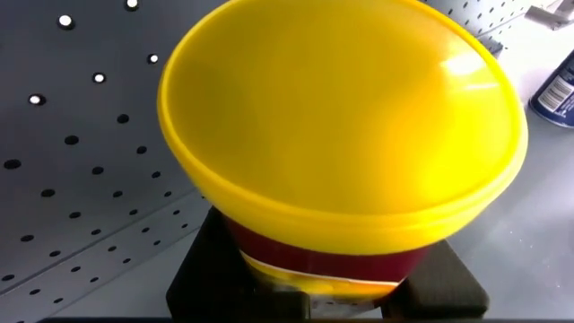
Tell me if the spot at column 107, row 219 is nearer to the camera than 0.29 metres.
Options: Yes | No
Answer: Yes
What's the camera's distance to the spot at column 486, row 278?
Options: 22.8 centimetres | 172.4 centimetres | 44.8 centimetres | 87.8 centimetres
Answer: 22.8 centimetres
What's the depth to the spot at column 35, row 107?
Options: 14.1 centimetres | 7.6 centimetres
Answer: 14.1 centimetres
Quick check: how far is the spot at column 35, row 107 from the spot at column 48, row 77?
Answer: 1.7 centimetres.
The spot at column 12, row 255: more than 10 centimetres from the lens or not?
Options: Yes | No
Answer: Yes
